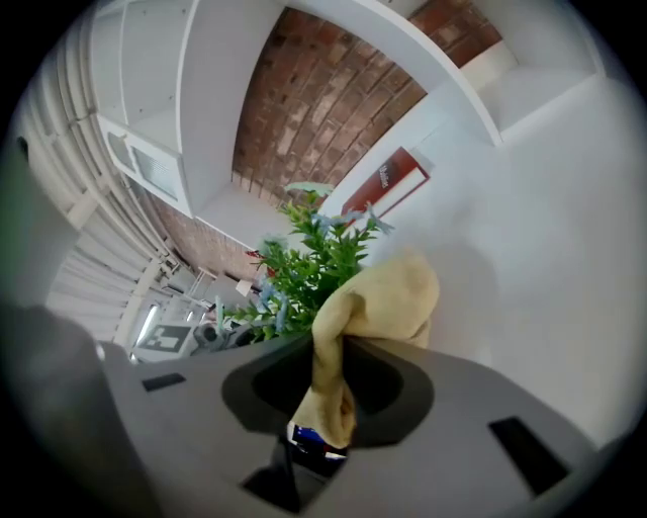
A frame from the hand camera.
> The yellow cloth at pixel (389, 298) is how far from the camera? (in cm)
Close to 10.0 cm.
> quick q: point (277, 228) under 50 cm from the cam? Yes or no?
No
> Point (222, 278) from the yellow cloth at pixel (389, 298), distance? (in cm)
Estimated: 275.0 cm.
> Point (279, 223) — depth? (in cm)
69.8 cm.
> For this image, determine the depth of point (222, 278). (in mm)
Maybe 2193 mm.
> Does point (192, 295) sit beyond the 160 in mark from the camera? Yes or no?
No
